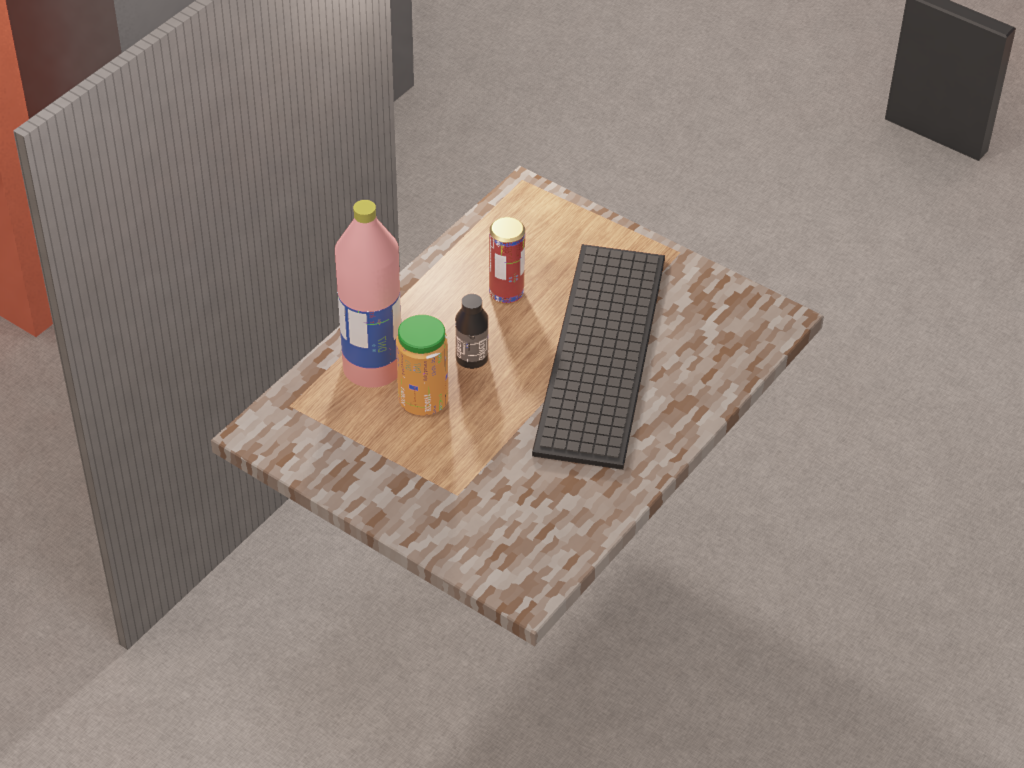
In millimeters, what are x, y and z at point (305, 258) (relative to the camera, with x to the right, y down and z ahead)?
(-343, -208, 3540)

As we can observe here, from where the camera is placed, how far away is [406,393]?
3.023 meters

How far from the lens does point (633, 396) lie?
3.064 metres

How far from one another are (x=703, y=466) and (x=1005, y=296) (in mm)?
778

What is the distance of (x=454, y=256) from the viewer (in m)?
3.279

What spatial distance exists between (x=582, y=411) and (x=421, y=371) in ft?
0.793

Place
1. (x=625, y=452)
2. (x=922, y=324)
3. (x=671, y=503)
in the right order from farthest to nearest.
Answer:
(x=922, y=324), (x=671, y=503), (x=625, y=452)

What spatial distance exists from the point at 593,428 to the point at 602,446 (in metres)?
0.036

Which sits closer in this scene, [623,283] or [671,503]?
[623,283]

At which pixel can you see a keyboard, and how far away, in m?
[600,358], 3.111 m

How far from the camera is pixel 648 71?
4728 mm

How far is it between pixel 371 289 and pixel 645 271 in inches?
19.53

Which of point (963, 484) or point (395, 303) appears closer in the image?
point (395, 303)

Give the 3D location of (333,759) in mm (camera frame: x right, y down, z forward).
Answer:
(-292, 615, 3493)

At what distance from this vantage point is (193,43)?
9.908 feet

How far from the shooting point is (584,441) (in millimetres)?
2999

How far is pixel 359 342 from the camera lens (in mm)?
3024

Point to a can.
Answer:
(506, 260)

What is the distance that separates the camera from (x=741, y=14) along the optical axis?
487.4 centimetres
